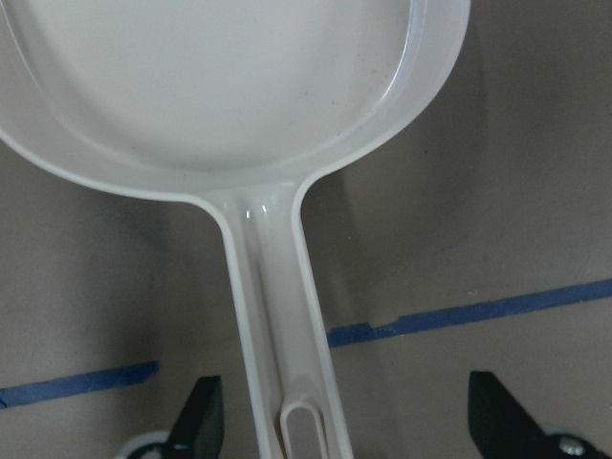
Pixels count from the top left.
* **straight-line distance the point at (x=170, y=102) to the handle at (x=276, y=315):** 12.5 cm
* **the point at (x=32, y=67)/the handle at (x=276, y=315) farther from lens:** the point at (x=32, y=67)
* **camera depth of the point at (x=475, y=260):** 24.0 cm
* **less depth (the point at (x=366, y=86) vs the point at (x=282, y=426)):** the point at (x=282, y=426)
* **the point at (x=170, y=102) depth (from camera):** 22.1 cm
